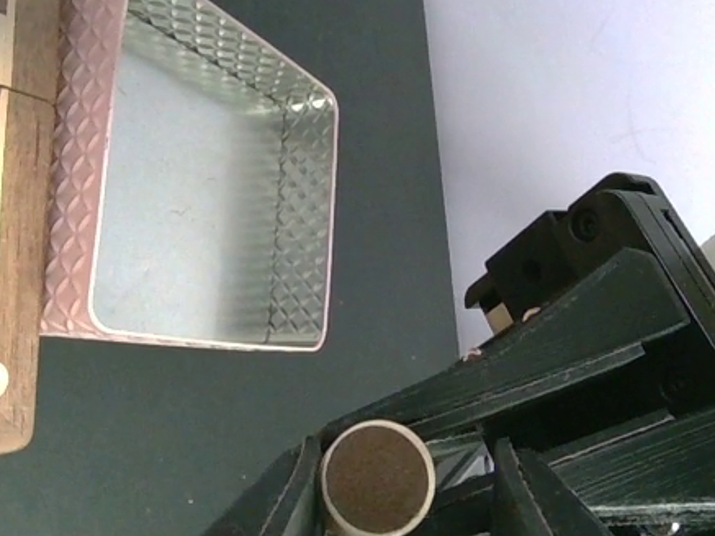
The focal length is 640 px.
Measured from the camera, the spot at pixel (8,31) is 26.3 cm away.
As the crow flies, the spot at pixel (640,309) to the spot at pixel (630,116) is 59.1 cm.
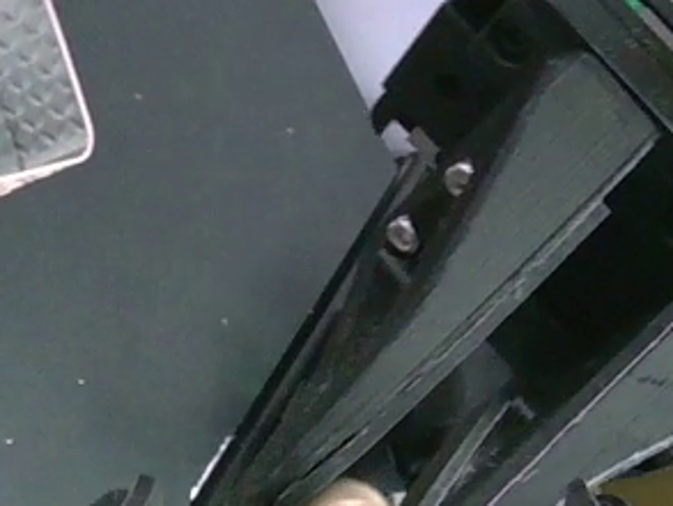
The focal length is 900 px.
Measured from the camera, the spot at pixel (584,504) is 8.6 cm away.
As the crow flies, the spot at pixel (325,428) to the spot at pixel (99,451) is 31.3 cm.
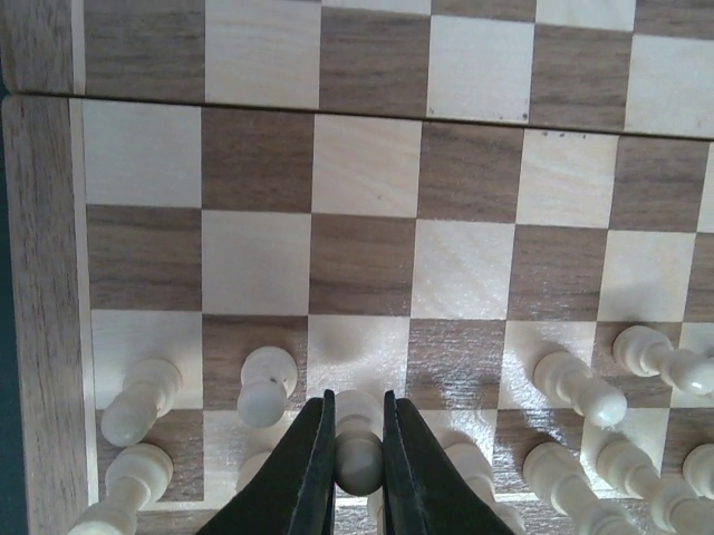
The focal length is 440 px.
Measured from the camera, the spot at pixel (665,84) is 13.0 cm away.
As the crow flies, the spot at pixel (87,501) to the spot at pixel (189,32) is 13.8 cm.
